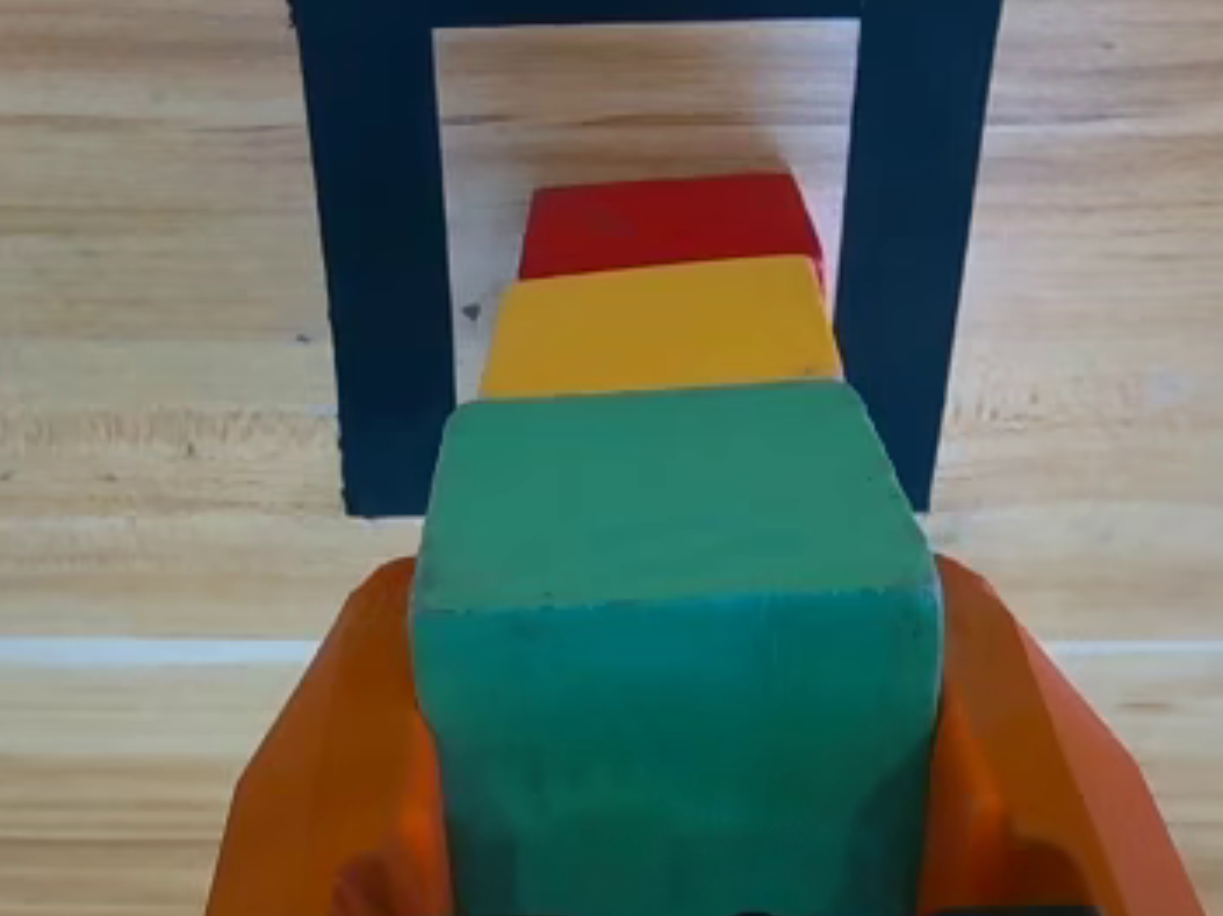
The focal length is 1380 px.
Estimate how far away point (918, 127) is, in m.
0.20
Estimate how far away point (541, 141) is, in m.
0.21
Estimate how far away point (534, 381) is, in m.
0.14
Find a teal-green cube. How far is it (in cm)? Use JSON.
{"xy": [677, 621], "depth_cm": 10.7}
